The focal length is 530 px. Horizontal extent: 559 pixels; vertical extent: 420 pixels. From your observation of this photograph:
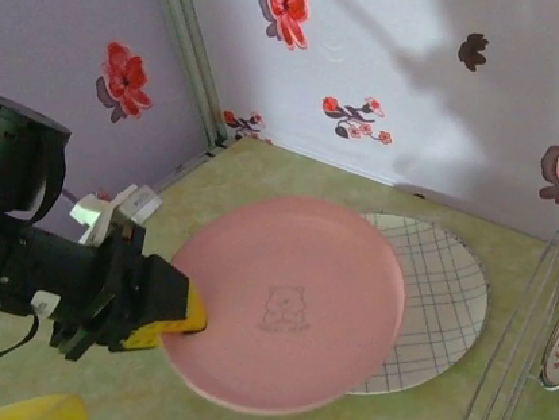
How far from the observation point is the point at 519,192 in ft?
1.949

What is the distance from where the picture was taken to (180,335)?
1.375 feet

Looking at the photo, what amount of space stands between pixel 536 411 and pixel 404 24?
1.386 feet

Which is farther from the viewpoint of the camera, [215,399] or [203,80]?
[203,80]

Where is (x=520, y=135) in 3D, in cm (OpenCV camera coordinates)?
(26.6, -8.2, 55.4)

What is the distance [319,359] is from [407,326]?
160 mm

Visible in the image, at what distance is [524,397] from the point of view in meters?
0.461

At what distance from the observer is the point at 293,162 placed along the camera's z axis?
82.2 centimetres

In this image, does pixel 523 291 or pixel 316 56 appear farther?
pixel 316 56

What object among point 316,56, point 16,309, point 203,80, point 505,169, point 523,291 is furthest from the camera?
point 203,80

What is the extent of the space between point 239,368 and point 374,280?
12.8 centimetres

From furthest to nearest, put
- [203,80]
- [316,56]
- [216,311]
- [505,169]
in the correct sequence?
[203,80], [316,56], [505,169], [216,311]

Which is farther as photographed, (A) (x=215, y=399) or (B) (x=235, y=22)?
(B) (x=235, y=22)

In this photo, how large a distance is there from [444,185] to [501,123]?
0.419 ft

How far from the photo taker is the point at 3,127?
1.102 feet

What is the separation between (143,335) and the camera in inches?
15.77

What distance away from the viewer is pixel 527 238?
2.005 ft

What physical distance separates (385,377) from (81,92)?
22.41 inches

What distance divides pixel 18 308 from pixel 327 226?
9.60 inches

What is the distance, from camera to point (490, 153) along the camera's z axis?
1.948 feet

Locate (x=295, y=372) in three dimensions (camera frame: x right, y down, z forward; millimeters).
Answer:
(12, 122, 398)

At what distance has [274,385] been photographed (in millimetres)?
390

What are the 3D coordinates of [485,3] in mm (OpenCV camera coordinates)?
(206, -207, 504)
